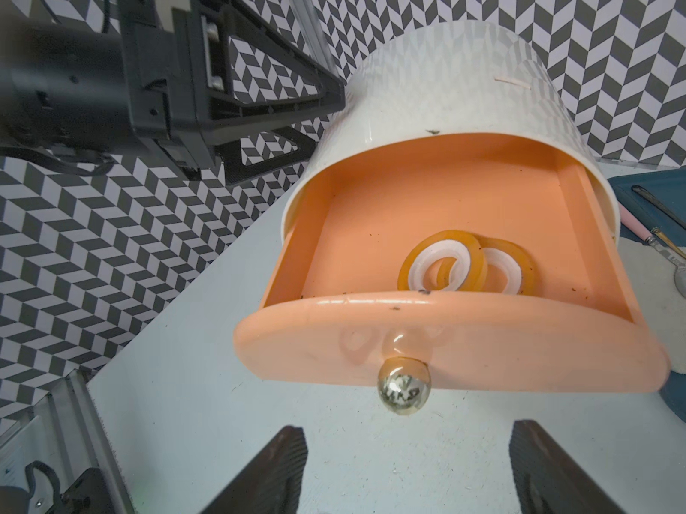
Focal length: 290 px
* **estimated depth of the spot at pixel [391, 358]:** 11.0 cm
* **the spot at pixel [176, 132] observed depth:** 15.5 cm
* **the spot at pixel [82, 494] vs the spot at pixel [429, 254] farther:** the spot at pixel [82, 494]
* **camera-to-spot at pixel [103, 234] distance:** 54.0 cm
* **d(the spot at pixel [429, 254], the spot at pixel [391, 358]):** 7.5 cm
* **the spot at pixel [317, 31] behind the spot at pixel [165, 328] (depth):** 12.5 cm
